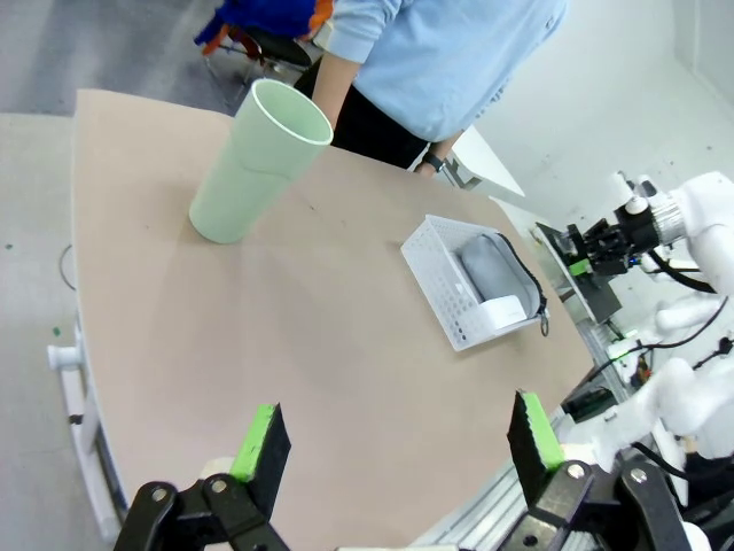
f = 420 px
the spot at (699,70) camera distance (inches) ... 96.8
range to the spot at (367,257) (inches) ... 23.2
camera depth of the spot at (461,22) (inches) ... 26.0
